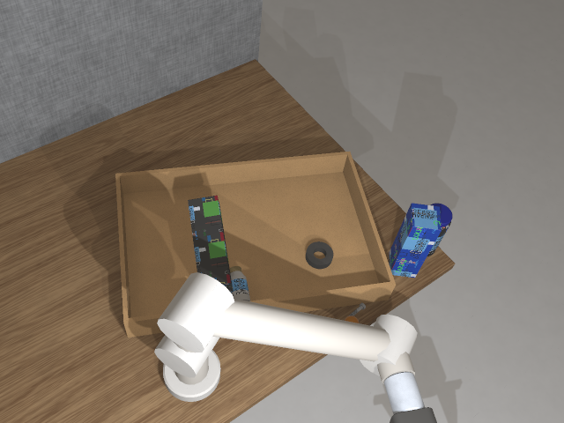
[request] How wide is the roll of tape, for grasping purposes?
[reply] 0.06 metres.
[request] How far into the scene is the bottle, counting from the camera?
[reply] 1.35 metres.
